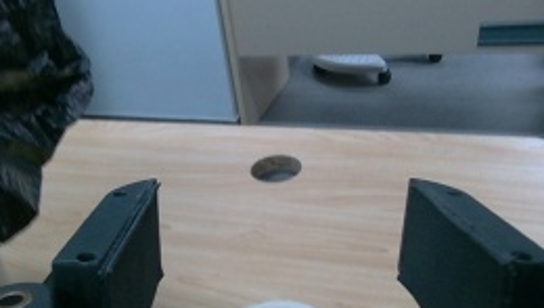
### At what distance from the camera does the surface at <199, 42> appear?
Approximately 64.3 in.

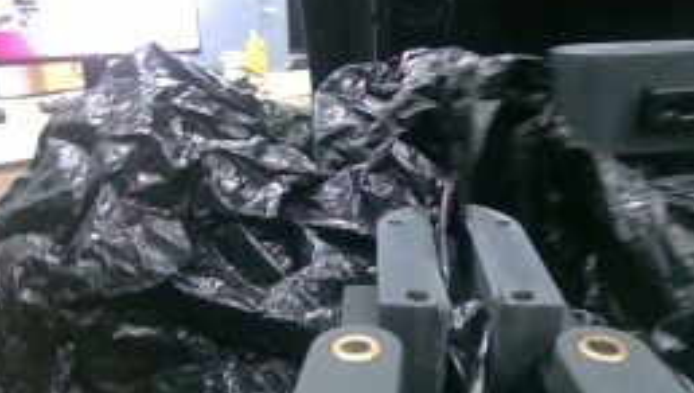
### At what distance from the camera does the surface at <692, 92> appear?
Approximately 5.0 in.

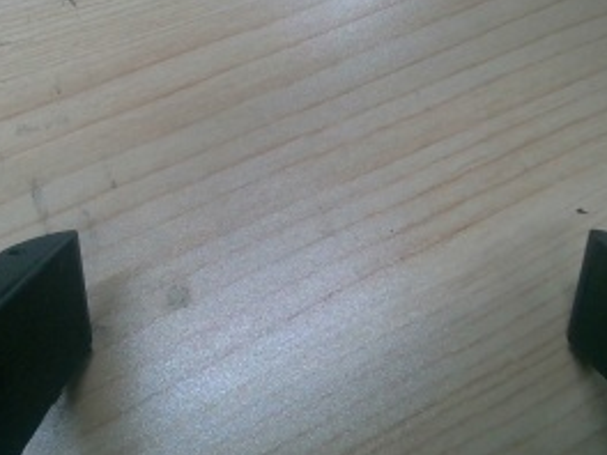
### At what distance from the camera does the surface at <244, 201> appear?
Approximately 4.4 in.

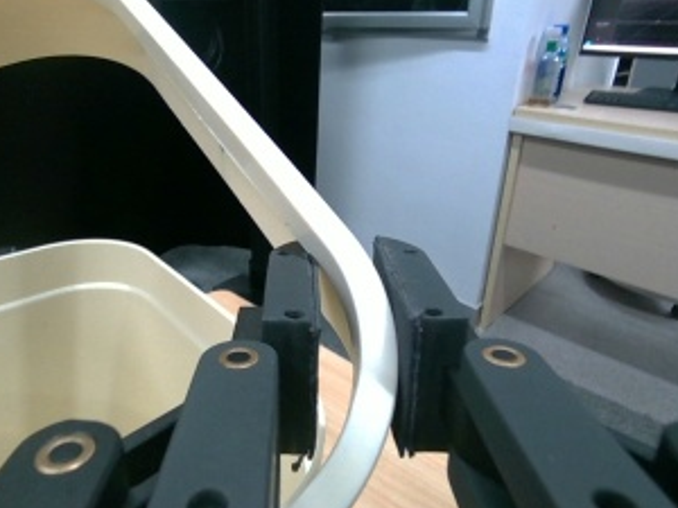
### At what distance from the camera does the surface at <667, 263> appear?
Approximately 50.4 in.

